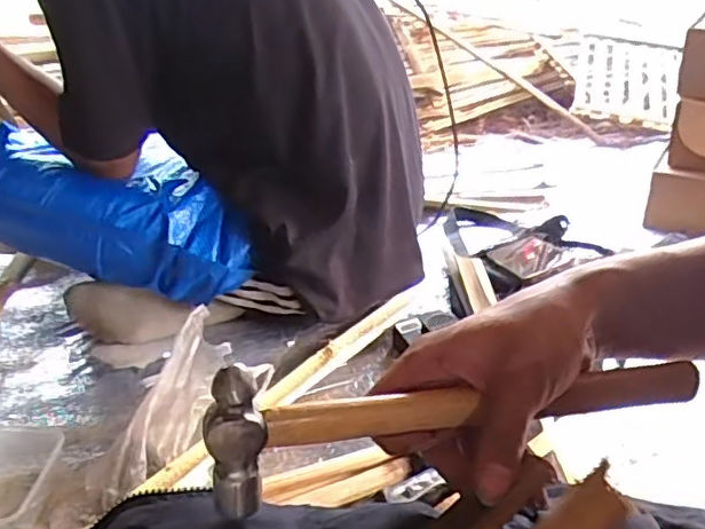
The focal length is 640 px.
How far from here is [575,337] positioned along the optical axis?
32.3 cm

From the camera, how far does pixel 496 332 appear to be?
0.324 metres

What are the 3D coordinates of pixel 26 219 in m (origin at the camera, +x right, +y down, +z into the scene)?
(-0.381, -0.053, 0.748)

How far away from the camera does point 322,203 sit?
738 mm

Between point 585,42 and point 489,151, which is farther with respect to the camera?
point 585,42

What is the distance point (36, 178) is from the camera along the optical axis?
758mm

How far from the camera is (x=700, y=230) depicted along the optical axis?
3.227ft

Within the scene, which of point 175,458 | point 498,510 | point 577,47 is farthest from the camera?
point 577,47

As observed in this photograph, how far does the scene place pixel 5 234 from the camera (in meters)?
0.748

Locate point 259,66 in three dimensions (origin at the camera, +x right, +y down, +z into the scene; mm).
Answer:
(-122, -259, 845)

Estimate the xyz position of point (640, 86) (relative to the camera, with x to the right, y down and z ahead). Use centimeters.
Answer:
(67.7, -41.8, 152.6)

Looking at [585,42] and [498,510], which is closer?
[498,510]

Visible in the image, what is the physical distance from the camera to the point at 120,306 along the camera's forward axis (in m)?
0.810

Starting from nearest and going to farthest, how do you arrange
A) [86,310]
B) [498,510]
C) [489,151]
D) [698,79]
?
[498,510], [86,310], [698,79], [489,151]

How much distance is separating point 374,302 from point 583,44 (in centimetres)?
117.7

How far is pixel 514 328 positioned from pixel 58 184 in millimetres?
624

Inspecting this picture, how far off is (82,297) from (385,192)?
405 mm

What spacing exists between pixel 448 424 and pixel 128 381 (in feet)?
1.707

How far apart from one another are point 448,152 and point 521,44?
1.556 ft

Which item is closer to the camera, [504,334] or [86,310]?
[504,334]

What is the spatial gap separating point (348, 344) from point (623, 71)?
1.169 metres

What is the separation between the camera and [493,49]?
1735 millimetres

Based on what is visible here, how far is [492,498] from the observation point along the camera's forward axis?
11.65 inches
